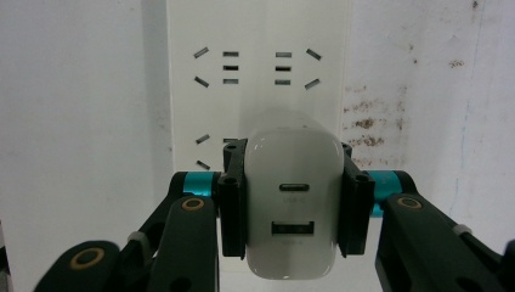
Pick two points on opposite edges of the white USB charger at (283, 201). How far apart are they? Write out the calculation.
True span ≈ 2.9 cm
Endpoints: (247, 201), (338, 201)
Apparent span = 338 - 247 = 91 px
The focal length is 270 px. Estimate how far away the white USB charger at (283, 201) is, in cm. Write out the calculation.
Depth = focal length × true span / apparent span = 270 × 2.9 / 91 = 8.6 cm
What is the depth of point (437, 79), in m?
0.15
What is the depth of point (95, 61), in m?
0.15
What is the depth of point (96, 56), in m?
0.15
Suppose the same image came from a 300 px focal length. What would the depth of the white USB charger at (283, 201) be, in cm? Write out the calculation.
Depth = focal length × true span / apparent span = 300 × 2.9 / 91 = 9.6 cm
